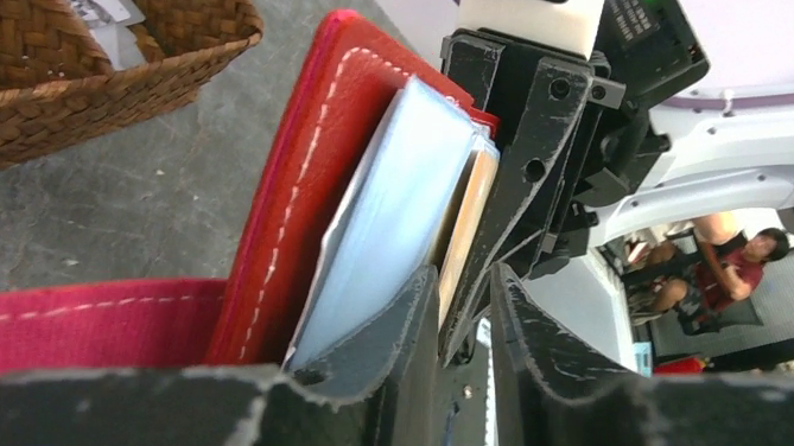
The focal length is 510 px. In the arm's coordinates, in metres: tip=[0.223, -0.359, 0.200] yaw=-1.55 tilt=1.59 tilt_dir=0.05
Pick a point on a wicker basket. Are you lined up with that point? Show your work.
Wicker basket: pixel (59, 100)
Going straight down, the gripper lands at: (136, 417)
Gap right in the picture ≈ -0.098 m
Gap up in the picture ≈ 0.076 m
Picture right, in the arm's axes = (cos(yaw), sin(yaw)) = (cos(-1.55), sin(-1.55)) = (0.021, -1.000)
Picture up, in the arm's axes = (-sin(yaw), cos(yaw)) = (1.000, 0.021)
Move = gap right · picture right + gap up · picture up = -0.098 · (0.021, -1.000) + 0.076 · (1.000, 0.021) = (0.074, 0.100) m
Goal = tip + move = (0.223, -0.359) + (0.074, 0.100) = (0.297, -0.259) m
Distance to move = √(0.074² + 0.100²) = 0.124 m
Lined up (within 0.02 m)? 0.124 ≥ 0.02, so no
